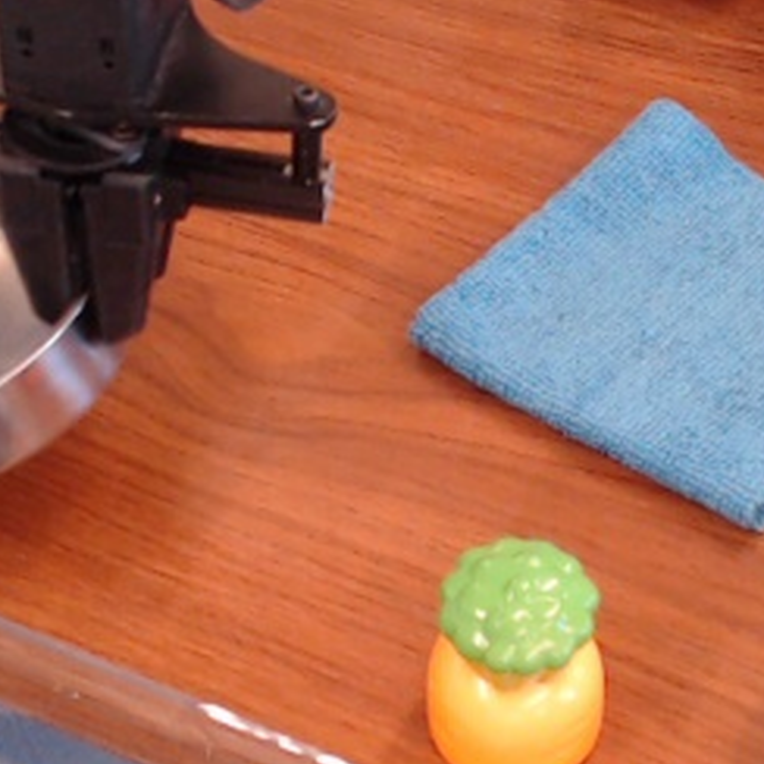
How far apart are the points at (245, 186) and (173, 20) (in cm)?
3.9
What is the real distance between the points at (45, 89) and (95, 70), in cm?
1.2
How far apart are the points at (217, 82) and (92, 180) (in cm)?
3.6
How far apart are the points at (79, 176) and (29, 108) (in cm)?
2.4
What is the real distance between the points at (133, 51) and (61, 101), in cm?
2.1
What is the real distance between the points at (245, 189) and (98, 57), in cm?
4.4
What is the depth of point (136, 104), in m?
0.385
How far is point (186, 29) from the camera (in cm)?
40.7
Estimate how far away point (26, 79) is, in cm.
38.2
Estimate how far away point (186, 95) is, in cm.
39.1
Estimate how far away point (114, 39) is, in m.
0.373
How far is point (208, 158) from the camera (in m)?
0.406
